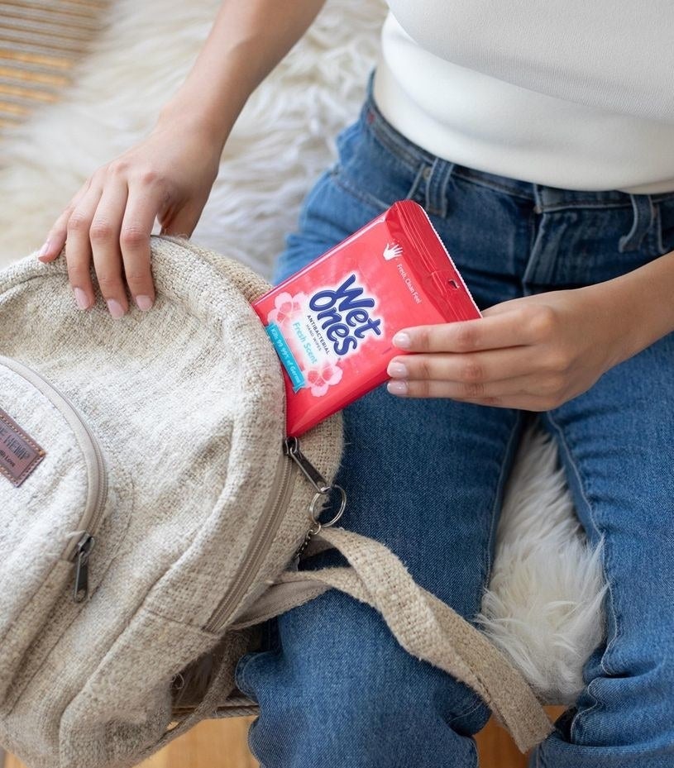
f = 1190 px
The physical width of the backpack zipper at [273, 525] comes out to 3 centimetres.
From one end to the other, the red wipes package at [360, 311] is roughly 14 centimetres.
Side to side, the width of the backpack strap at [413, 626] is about 4 centimetres.
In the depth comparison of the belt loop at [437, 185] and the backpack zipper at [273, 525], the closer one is the backpack zipper.
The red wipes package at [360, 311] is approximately 8 centimetres in width.
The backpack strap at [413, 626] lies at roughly 77 centimetres from the camera.
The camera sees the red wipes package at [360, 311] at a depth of 78 centimetres.
